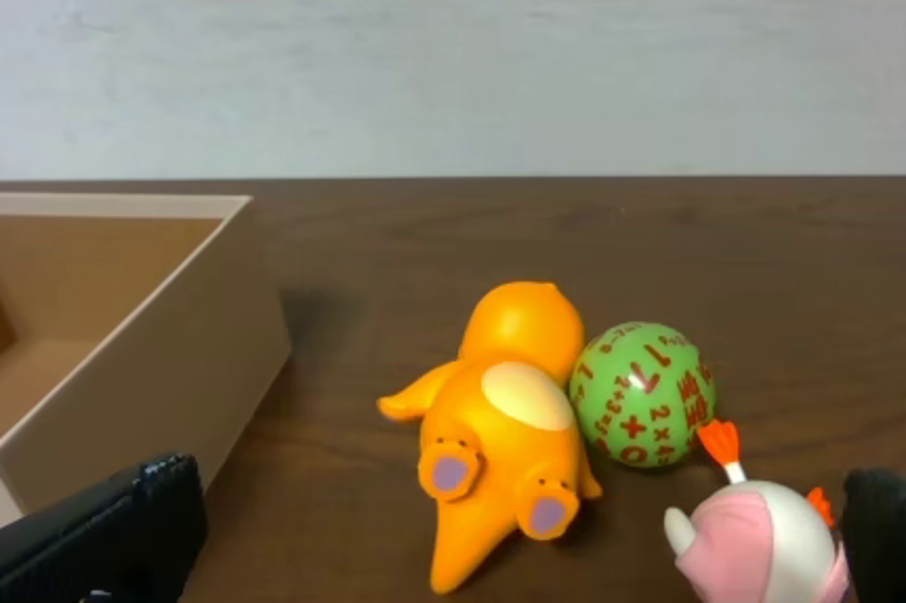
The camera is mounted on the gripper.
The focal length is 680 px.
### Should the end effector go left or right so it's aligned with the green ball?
right

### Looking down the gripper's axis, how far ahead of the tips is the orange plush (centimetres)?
11.7

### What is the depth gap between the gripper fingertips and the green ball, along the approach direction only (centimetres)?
16.5

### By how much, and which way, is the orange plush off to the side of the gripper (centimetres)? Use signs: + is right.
-0.4

